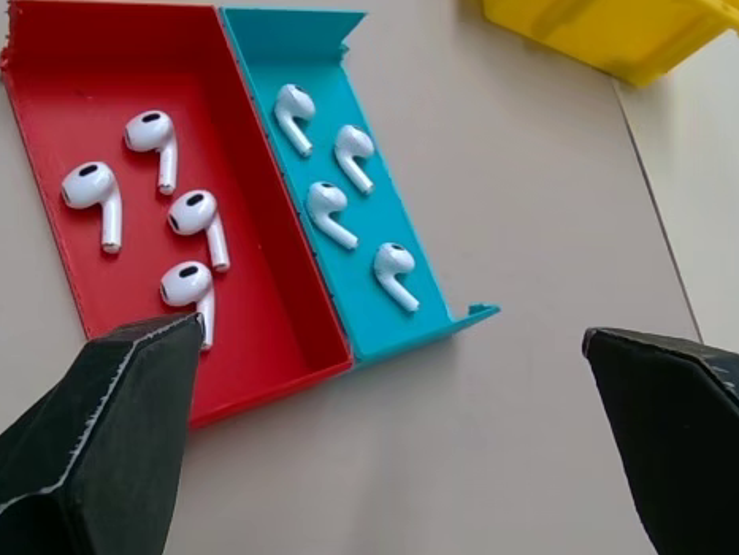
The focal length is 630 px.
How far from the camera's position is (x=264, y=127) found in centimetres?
23.0

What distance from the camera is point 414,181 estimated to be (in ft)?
0.977

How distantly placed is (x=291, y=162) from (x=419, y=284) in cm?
7.5

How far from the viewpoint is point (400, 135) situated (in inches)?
12.03

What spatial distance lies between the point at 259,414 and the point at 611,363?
14.7 centimetres

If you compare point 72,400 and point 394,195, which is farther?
point 394,195

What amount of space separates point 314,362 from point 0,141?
0.131m

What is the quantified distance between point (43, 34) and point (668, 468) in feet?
0.737

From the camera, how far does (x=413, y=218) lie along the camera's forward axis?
28.8 centimetres

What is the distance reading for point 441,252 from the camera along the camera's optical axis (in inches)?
11.38

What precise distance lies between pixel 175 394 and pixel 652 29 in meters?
0.390

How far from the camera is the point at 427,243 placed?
287 mm

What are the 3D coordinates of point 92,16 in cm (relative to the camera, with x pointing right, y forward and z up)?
(-9.4, 21.5, 8.9)

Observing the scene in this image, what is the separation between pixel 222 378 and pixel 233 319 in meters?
0.022

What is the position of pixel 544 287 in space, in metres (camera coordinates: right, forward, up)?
(0.086, 0.314, -0.005)

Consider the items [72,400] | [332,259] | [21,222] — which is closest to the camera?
[72,400]

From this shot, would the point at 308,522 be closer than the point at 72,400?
No

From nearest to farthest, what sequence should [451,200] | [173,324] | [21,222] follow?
1. [173,324]
2. [21,222]
3. [451,200]

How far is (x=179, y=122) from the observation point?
0.246m

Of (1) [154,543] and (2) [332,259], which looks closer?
(1) [154,543]

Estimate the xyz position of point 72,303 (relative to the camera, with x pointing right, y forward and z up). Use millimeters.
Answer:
(-97, 203, -9)

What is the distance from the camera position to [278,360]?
22.6cm

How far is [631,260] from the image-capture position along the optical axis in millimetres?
359
